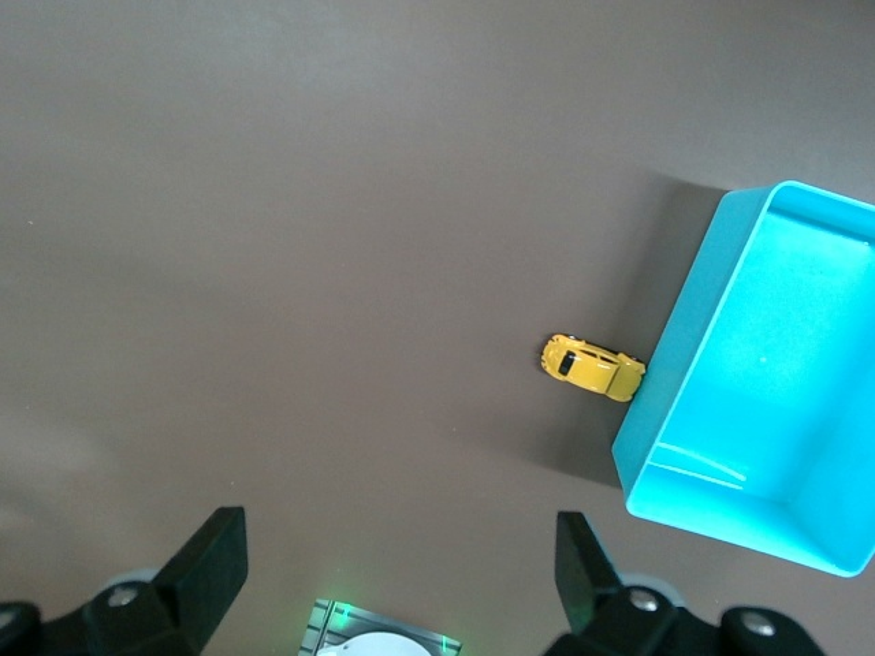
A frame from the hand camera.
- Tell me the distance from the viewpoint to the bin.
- It's roughly 56.8 centimeters from the lens.
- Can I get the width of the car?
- 4.8 centimeters wide.
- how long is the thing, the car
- close to 10.6 centimeters
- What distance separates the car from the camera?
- Close to 53.5 centimeters.
